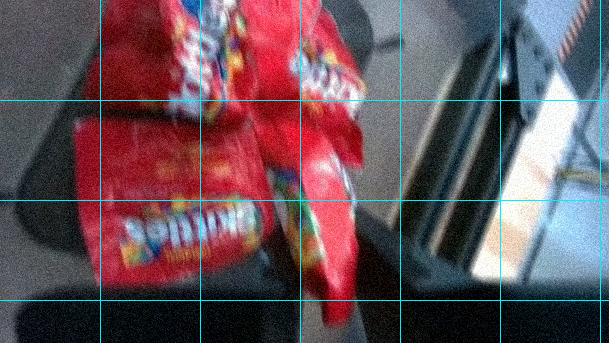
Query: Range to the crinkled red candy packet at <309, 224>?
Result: About 2.9in
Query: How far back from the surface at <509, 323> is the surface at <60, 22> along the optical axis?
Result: About 3.2in
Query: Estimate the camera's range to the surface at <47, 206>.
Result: About 4.7in
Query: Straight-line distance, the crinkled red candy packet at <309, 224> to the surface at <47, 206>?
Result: About 4.4in
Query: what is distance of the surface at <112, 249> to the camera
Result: About 4.9in
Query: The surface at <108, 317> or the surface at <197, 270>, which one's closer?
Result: The surface at <108, 317>
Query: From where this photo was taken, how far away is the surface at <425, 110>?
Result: About 8.4in
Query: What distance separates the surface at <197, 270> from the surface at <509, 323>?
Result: About 5.3in
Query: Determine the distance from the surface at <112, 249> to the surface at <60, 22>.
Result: About 3.6in
